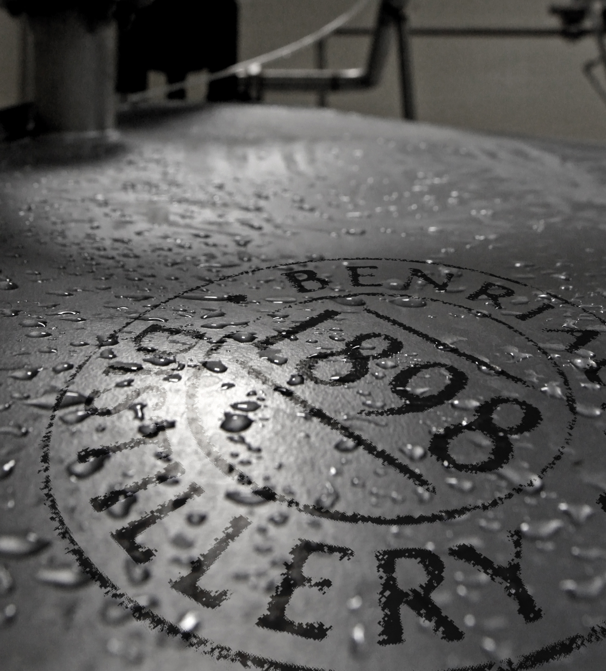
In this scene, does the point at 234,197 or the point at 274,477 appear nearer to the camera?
the point at 274,477

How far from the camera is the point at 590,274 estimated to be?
0.38 metres

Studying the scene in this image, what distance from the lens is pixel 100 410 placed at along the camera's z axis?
0.79 feet

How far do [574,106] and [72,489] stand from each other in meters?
3.36

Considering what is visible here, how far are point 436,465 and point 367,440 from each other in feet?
0.08

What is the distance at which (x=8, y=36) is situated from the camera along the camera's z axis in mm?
1266

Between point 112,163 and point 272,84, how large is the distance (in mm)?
987

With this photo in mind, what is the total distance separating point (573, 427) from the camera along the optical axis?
0.24 metres

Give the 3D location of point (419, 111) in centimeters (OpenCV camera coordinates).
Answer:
(53, -103, 304)

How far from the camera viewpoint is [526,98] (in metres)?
3.05

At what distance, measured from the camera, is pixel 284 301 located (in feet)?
1.10

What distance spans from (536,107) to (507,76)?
200 mm

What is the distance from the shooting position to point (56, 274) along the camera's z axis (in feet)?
1.19

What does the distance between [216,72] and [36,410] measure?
1207mm

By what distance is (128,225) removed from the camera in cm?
45

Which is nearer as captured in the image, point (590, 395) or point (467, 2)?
point (590, 395)

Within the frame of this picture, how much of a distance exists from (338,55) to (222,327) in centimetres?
265

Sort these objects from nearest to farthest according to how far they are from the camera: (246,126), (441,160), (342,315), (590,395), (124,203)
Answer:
(590,395)
(342,315)
(124,203)
(441,160)
(246,126)

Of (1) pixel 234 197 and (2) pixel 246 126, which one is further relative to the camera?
(2) pixel 246 126

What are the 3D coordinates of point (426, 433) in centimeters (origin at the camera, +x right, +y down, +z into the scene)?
(4, 4, 24)

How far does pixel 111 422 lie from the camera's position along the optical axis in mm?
235

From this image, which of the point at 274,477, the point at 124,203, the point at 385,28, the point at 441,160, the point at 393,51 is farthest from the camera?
the point at 393,51

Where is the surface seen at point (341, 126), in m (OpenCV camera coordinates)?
(0.05, -0.27, 0.84)
